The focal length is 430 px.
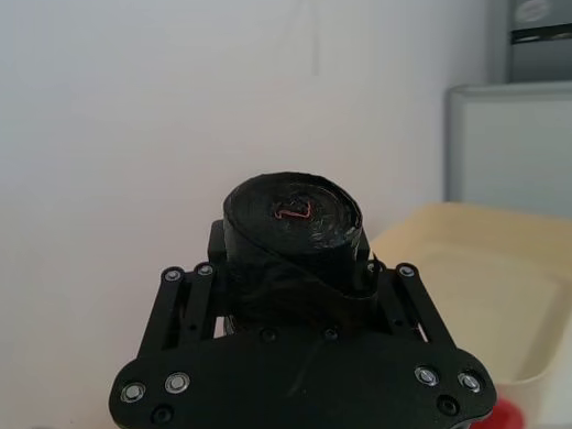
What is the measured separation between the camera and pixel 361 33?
587 mm

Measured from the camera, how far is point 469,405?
0.353 ft

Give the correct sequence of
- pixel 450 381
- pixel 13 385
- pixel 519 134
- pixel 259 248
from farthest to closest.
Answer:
pixel 519 134 > pixel 13 385 > pixel 259 248 > pixel 450 381

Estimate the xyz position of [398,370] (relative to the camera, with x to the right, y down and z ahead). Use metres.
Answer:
(0.030, 0.042, 0.118)

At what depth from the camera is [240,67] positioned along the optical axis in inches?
17.10

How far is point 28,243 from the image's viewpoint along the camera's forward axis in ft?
1.010

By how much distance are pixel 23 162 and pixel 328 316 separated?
260mm

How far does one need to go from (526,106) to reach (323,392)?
3.059 ft

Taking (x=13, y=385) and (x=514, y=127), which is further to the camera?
(x=514, y=127)

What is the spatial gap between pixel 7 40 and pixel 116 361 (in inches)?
10.36

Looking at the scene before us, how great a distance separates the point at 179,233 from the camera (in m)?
0.411

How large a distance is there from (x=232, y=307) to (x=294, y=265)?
0.029 meters

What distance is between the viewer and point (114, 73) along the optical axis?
1.104ft

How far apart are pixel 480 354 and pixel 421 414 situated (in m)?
0.475

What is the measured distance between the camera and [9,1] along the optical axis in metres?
0.273

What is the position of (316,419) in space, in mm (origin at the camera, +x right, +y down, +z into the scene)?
(7, 49, 105)

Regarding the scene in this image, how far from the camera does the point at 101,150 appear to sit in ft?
1.116

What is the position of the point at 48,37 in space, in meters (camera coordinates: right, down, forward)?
(-0.167, -0.124, 0.296)

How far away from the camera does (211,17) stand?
396 mm

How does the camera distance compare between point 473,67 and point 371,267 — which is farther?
point 473,67

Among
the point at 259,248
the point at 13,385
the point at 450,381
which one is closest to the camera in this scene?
the point at 450,381

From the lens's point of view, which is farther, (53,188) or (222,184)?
(222,184)

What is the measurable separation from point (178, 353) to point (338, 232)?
62 mm
